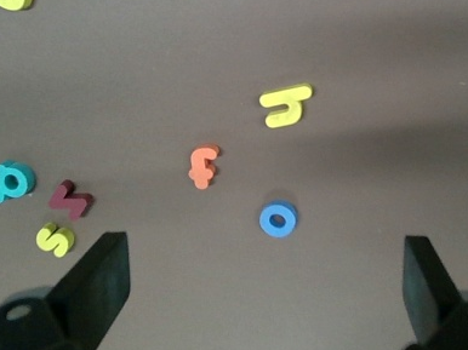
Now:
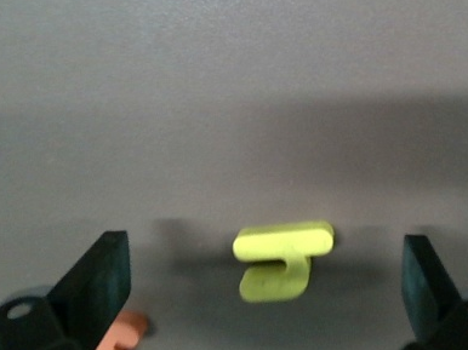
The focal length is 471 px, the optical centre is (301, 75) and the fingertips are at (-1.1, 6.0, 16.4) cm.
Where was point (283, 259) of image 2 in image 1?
[287, 104]
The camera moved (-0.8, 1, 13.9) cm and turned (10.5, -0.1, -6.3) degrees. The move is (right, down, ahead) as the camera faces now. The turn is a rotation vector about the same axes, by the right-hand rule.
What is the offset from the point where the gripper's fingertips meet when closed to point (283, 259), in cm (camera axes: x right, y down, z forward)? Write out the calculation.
Match in image 1: (287, 104)
Lens distortion: small
Corrected for the turn = (287, 104) rotated by (-10.5, 0.1, 6.3) degrees = (279, 191)
Shift in y = 191 - 259 = -68 px
Pixels from centre = 191 - 75 = 116 px
Depth = (focal length · move down - pixels from centre · move ahead) / shift = (471 · 1 - 116 · 13.9) / (-68) = (471 - 1612.4) / (-68) = -1141.4 / (-68) = 16.8 cm
Right of the camera = (x - centre x) · depth / focal length = (283 - 301) · 16.8 / 471 = -0.6 cm
Down from the camera = (y - centre y) · depth / focal length = (259 - 75) · 16.8 / 471 = 6.6 cm
Offset = (right, down, depth) - fingertips = (-0.6, 6.6, 16.8) - (-1.1, 6.0, 16.4) = (0.5, 0.6, 0.4) cm
If I closed now, would that point be between the fingertips? yes
